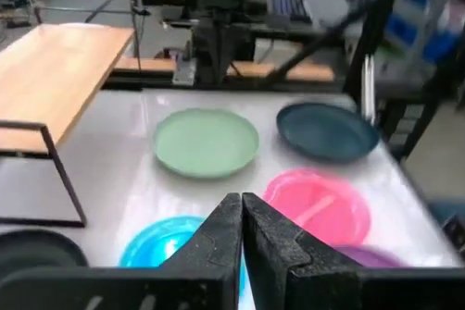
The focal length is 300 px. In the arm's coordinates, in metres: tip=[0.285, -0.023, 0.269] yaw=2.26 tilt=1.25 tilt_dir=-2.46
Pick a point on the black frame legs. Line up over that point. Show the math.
Black frame legs: at (67, 185)
Where the gripper would land: below the image
Gap right in the image ≈ -0.186 m
Gap up in the image ≈ 0.183 m
Image right, in the arm's axes = (cos(yaw), sin(yaw)) = (cos(2.26), sin(2.26)) = (-0.636, 0.772)
Image up, in the arm's axes = (-sin(yaw), cos(yaw)) = (-0.772, -0.636)
Move = gap right * image right + gap up * image up = -0.186 * (-0.636, 0.772) + 0.183 * (-0.772, -0.636) = (-0.023, -0.260) m
Goal = tip + move = (0.285, -0.023) + (-0.023, -0.260) = (0.262, -0.283) m
Length of the move = sqrt((-0.023)^2 + (-0.260)^2) = 0.261 m
Lined up before moving (within 0.02 m)? 0.261 >= 0.02, so no
